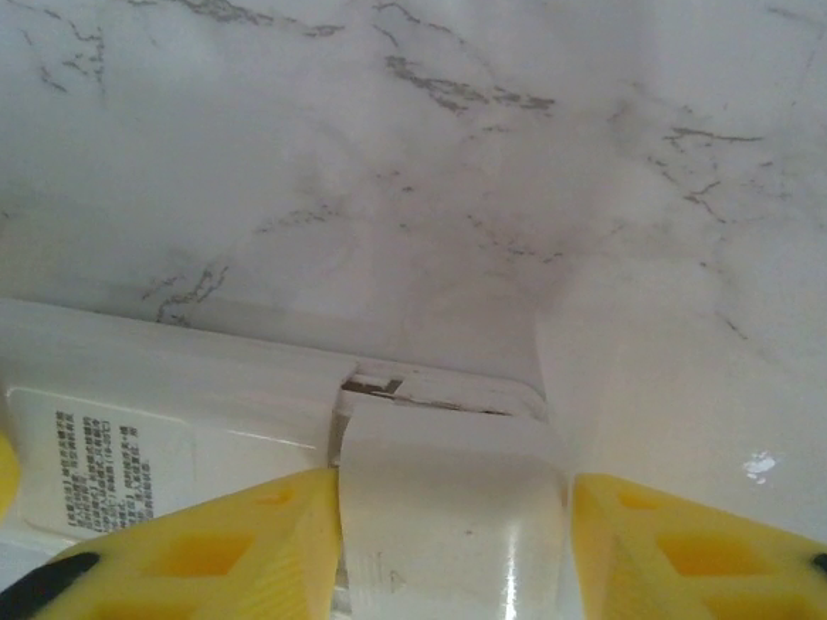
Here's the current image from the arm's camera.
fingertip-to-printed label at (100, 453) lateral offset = Left 6.9 centimetres.
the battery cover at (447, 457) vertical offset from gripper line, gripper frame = Up 1.1 centimetres.
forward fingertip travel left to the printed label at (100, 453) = 1.3 centimetres.
